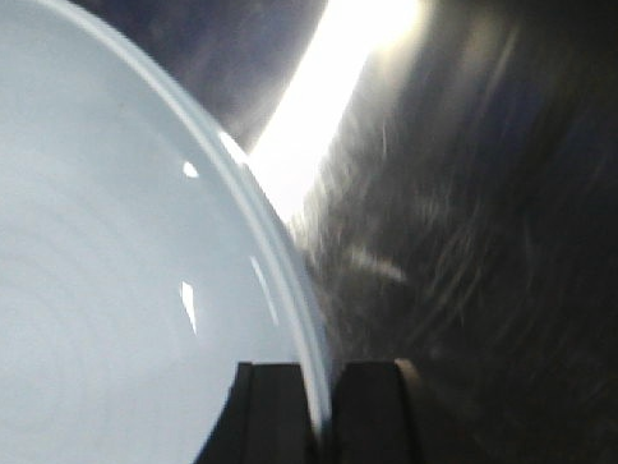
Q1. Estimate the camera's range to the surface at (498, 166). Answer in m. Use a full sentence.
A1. In this image, the depth of the surface at (498, 166) is roughly 0.378 m.

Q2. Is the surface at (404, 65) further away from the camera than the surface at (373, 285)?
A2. yes

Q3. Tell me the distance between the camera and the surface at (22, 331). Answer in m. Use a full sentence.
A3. The distance from the camera to the surface at (22, 331) comes out to 0.152 m.

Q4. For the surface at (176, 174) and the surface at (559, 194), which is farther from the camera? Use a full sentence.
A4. Between the surface at (176, 174) and the surface at (559, 194), the more distant from the lens is the surface at (559, 194).

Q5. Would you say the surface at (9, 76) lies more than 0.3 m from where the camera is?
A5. no

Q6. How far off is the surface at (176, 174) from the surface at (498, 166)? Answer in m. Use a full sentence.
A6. The surface at (176, 174) lies at a distance from the surface at (498, 166) of about 0.288 m.

